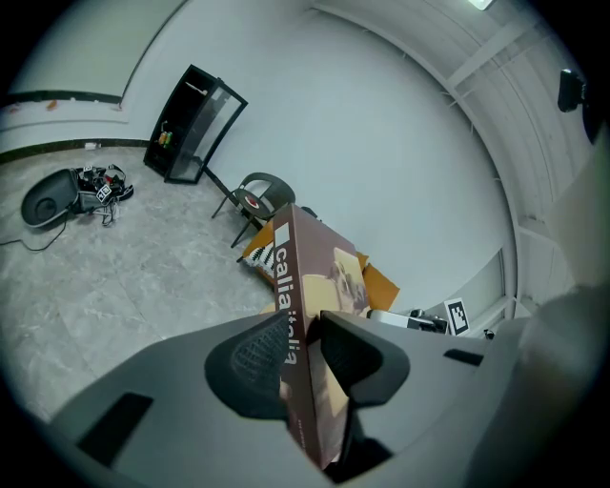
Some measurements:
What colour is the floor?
Grey
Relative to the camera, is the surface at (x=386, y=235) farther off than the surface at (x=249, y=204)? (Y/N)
Y
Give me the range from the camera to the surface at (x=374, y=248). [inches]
59.2
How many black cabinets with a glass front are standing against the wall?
One
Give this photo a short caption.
Gripper holding a box indoors
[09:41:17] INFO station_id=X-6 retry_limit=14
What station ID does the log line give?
X-6
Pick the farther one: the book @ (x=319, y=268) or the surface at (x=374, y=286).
surface at (x=374, y=286)
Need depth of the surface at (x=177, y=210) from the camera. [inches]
40.6
